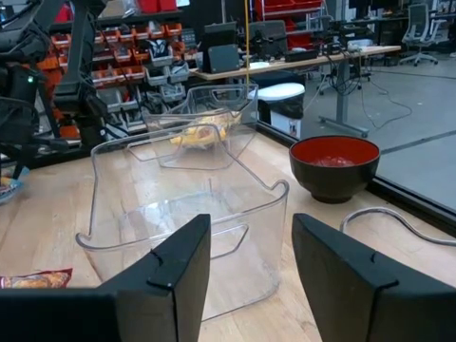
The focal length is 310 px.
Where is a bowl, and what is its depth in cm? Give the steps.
Position in the image: (332, 171)
Opposite edges: (292, 169), (376, 169)
Size in the image = 376 - 292 = 84 px
Actual size ~ 10.2 cm
Distance = focal length * actual size / size in the image = 310 * 10.2 / 84 = 37.6 cm
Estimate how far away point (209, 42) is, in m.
2.216
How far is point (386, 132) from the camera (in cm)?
275.5
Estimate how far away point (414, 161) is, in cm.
222.9
